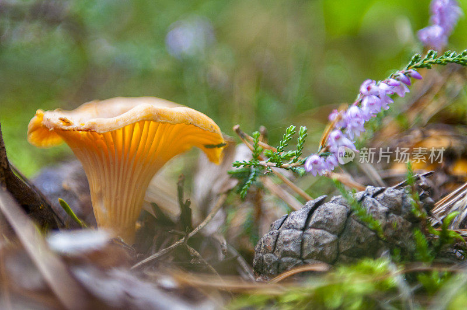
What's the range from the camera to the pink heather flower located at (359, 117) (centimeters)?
9.2 centimeters

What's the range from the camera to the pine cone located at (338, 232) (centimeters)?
8.9 centimeters

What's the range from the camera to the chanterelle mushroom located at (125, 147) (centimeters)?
10.2 centimeters

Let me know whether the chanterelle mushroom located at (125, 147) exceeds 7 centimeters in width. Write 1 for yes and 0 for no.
0

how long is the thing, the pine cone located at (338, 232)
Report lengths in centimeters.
3.9 centimeters

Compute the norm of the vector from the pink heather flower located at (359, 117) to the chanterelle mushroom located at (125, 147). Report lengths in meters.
0.054 meters

